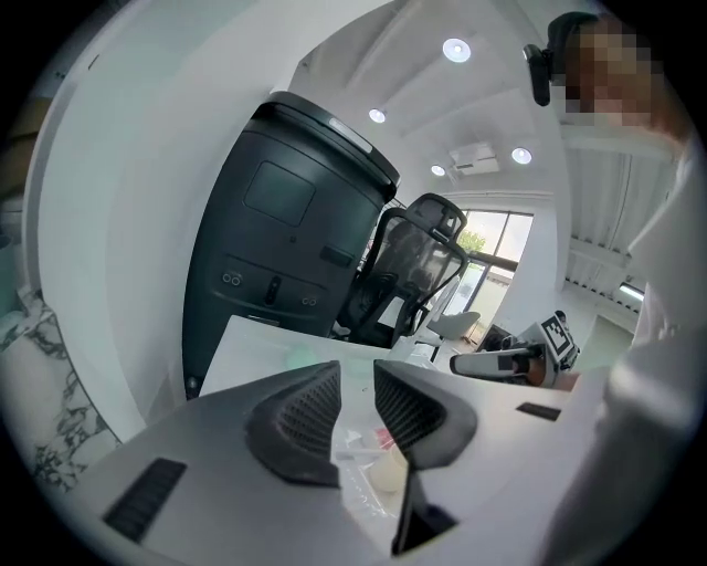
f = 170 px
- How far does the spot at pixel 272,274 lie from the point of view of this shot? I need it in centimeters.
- 42.5 centimeters or so.
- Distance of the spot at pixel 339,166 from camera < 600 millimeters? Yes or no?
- yes
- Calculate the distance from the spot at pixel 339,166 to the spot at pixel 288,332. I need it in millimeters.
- Around 454 millimeters.
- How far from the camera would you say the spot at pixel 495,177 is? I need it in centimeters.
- Somewhere near 343.1 centimeters.
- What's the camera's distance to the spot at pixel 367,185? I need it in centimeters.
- About 46.5 centimeters from the camera.
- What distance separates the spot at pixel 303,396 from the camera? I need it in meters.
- I'd say 0.067 meters.
